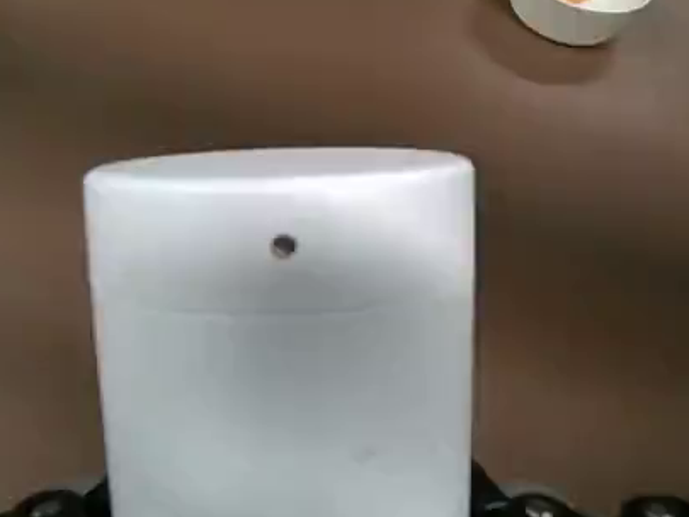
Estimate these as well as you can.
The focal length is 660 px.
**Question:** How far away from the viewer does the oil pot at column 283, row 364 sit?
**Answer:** The camera is 3.3 in from the oil pot at column 283, row 364.

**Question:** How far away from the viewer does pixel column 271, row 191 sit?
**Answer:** The camera is 3.0 in from pixel column 271, row 191.

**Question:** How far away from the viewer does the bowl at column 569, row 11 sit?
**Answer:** The camera is 19.6 in from the bowl at column 569, row 11.

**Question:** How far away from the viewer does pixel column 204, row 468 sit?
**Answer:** The camera is 3.5 in from pixel column 204, row 468.

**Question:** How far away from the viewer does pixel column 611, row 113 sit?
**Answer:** The camera is 19.6 in from pixel column 611, row 113.

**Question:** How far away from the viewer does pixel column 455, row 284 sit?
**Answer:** The camera is 3.6 in from pixel column 455, row 284.

